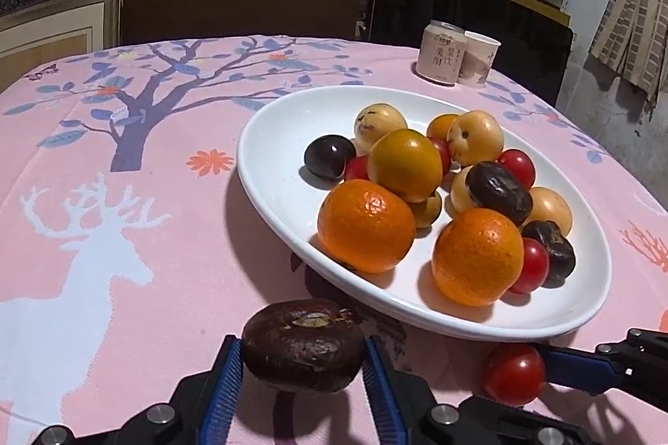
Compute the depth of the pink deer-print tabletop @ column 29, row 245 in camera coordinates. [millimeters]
Around 170 millimeters.
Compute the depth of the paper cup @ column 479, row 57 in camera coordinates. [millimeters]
Around 442 millimeters.
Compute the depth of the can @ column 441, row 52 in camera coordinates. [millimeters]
Around 427 millimeters.
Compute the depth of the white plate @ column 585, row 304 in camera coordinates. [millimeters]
Around 146 millimeters.
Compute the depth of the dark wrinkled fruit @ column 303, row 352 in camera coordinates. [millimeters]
Around 108 millimeters.
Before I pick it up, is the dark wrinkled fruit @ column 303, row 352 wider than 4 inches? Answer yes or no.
No.
